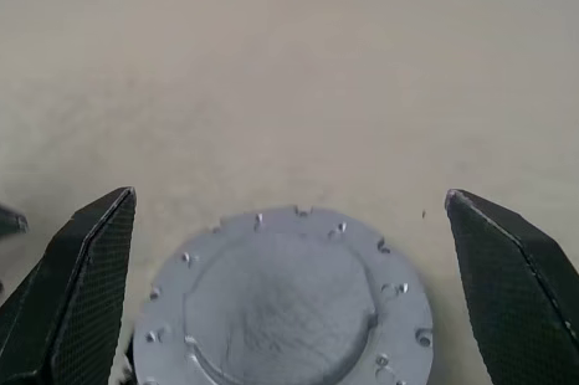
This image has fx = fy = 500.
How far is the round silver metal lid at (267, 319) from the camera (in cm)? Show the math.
Physical size ≈ 7.5 cm
Edge pixels: (137, 319), (433, 319)
Apparent size = 433 - 137 = 296 px
Distance = focal length * physical size / apparent size = 500 * 7.5 / 296 = 12.7 cm
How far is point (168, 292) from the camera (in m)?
0.14
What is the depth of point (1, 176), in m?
0.25
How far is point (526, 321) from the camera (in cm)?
7.4
